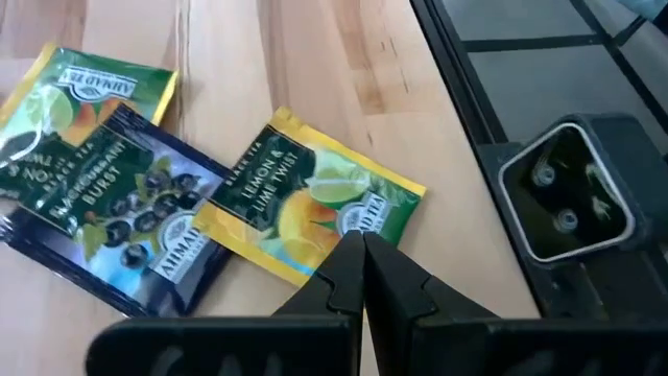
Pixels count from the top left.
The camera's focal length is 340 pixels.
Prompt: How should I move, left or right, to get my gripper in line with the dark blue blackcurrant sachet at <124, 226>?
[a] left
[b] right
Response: [a] left

